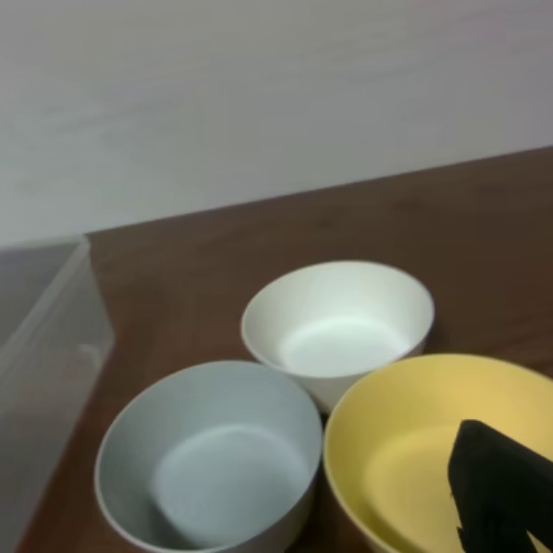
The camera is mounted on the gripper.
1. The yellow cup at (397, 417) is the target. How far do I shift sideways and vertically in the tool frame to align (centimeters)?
10.5 right, 11.5 down
